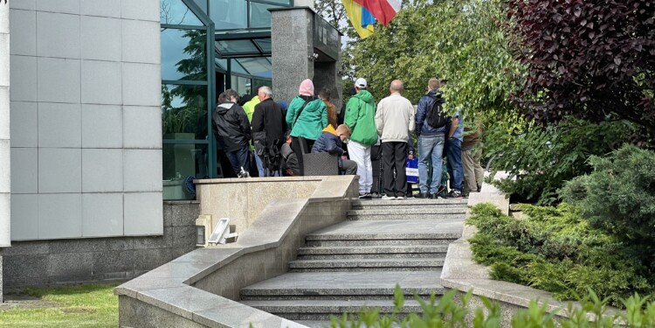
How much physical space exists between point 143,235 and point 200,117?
9.25ft

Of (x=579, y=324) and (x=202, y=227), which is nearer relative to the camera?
(x=579, y=324)

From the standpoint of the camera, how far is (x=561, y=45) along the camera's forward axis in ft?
32.7

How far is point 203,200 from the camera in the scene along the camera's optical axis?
1703 cm

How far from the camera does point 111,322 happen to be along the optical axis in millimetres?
10492

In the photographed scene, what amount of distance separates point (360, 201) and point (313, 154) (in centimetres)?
128

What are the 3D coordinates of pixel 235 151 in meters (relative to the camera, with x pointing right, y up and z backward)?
(-1.58, 0.21, -17.69)

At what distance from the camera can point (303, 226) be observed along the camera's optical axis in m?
13.1

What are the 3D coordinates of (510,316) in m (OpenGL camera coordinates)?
(1.45, -1.20, -8.14)

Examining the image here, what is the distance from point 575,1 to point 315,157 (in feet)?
23.9

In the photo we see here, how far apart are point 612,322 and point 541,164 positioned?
9105 mm

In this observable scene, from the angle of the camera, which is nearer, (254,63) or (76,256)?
(76,256)

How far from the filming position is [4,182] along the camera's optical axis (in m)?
13.0

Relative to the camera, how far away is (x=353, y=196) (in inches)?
615

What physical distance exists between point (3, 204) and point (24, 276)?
2.18m

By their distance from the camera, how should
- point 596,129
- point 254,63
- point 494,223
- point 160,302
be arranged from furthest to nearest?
point 254,63, point 596,129, point 494,223, point 160,302

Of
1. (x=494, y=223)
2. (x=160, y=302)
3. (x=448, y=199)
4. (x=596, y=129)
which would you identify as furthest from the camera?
(x=448, y=199)

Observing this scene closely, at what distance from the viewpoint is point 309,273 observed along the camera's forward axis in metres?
12.0

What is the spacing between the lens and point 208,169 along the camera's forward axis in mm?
18125

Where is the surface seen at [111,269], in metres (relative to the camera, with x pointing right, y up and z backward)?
(-3.32, -1.62, -15.80)

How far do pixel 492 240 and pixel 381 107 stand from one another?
6862mm

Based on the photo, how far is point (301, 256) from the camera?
41.6 feet
